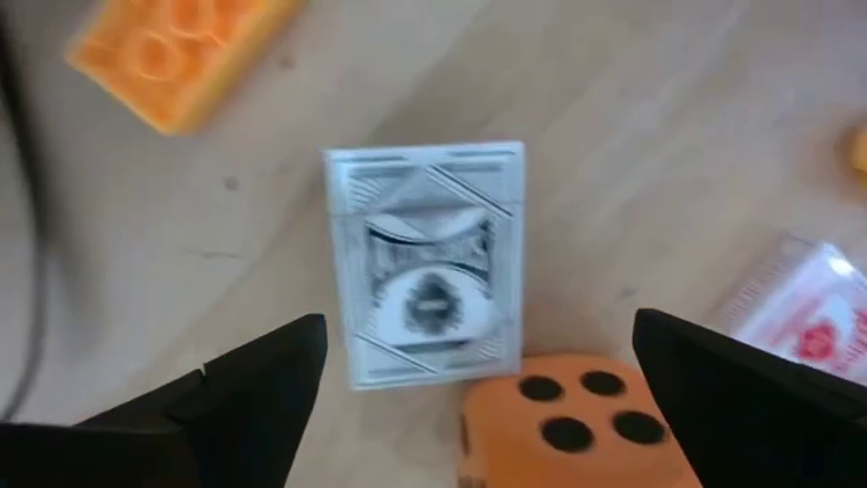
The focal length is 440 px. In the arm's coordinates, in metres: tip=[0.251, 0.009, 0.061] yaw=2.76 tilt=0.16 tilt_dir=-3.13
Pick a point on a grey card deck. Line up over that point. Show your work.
Grey card deck: pixel (426, 262)
Going straight down, the gripper lands at: (447, 266)
Offset right in the picture ≈ -0.008 m
Offset up in the picture ≈ 0.001 m
Picture right, in the arm's axes = (cos(yaw), sin(yaw)) = (cos(2.76), sin(2.76)) = (-0.928, 0.372)
Picture up, in the arm's axes = (-sin(yaw), cos(yaw)) = (-0.372, -0.928)
Move = offset right × picture right + offset up × picture up = -0.008 × (-0.928, 0.372) + 0.001 × (-0.372, -0.928) = (0.007, -0.004) m
Goal = tip + move = (0.251, 0.009) + (0.007, -0.004) = (0.258, 0.005) m
Distance to move = √(0.007² + (-0.004)²) = 0.008 m
Lined up before the move (within 0.02 m)? 0.008 < 0.02, so yes
